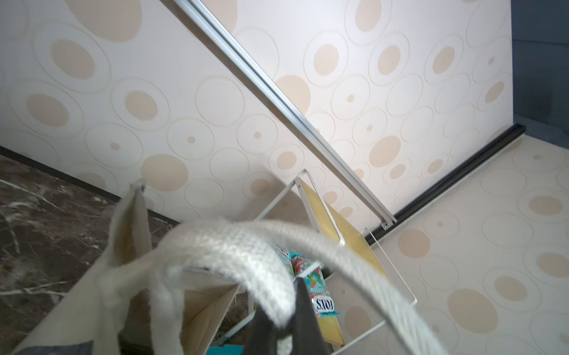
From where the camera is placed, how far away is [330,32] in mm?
414

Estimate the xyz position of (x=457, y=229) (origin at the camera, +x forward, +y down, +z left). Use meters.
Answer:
(0.681, 0.164, -0.601)

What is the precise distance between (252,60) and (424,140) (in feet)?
1.902

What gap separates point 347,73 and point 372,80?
0.071 m

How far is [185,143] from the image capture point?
47.7cm

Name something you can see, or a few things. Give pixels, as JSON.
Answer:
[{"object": "cream loop handle", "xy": [246, 245]}]

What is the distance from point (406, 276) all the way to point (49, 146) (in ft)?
3.448

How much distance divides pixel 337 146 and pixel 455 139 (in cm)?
42.9

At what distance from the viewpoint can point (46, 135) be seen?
1.307 ft

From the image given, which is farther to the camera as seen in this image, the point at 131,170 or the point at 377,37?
the point at 131,170

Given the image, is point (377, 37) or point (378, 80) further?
point (378, 80)

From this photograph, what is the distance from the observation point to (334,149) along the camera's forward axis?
57.9 cm

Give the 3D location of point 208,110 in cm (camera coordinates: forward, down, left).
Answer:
(44.9, -14.3, 16.4)

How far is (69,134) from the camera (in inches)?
16.03

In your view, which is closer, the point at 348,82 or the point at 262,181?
the point at 348,82

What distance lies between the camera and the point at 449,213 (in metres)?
0.718

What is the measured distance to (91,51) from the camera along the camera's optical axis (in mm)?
350

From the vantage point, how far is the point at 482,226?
643 millimetres
